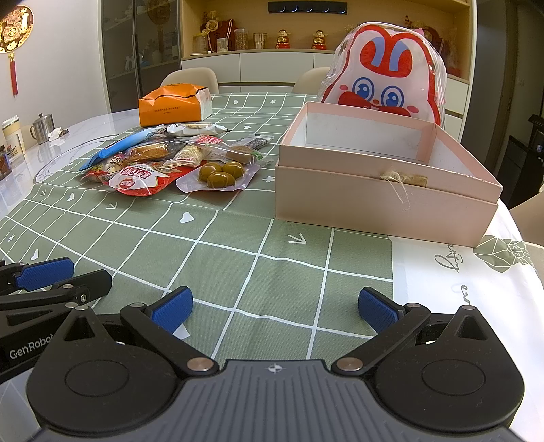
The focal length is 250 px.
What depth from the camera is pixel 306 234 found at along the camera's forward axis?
0.200 m

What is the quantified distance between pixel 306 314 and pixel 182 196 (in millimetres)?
176

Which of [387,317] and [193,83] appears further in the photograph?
[193,83]

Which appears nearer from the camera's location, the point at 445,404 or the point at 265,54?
the point at 445,404

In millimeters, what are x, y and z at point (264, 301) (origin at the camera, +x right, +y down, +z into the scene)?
(-6, 43, 151)

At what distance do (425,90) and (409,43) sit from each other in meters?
0.079

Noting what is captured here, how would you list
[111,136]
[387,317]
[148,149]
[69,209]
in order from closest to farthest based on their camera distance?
[387,317] → [69,209] → [148,149] → [111,136]

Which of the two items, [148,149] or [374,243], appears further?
[148,149]

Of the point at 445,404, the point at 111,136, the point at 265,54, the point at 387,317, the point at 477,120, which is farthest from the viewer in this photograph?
the point at 477,120

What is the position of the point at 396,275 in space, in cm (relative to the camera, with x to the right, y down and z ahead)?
(8.7, 3.3, 16.5)

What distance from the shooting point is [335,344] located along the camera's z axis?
127mm

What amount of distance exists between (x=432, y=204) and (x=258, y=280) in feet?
0.490

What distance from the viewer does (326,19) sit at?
1.098m

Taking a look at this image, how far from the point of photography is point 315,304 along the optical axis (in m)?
0.149

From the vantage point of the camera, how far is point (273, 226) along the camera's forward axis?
0.207 metres

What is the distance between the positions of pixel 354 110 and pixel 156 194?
28.1 cm

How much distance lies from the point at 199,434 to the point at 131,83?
207.7 centimetres

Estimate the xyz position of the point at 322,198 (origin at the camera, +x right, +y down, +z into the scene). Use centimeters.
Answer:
(3.7, -2.5, 19.4)

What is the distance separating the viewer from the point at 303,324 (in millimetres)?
138

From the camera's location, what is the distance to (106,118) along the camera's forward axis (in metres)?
0.741

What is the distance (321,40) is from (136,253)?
1.537 m

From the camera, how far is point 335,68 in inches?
14.25

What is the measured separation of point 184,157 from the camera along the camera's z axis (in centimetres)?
27.8
